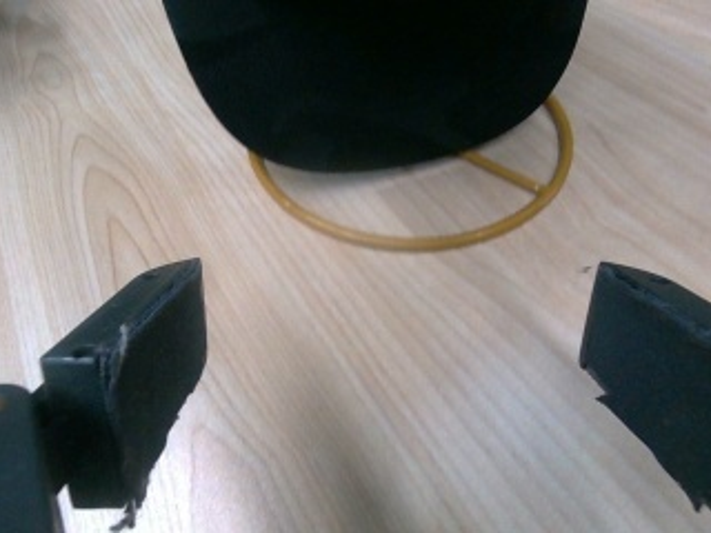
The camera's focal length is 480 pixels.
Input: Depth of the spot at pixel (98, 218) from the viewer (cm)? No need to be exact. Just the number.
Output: 21
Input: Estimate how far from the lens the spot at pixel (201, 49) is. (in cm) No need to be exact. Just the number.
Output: 17
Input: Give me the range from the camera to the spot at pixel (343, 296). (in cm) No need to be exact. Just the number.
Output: 19
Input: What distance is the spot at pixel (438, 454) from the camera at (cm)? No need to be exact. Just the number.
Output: 15
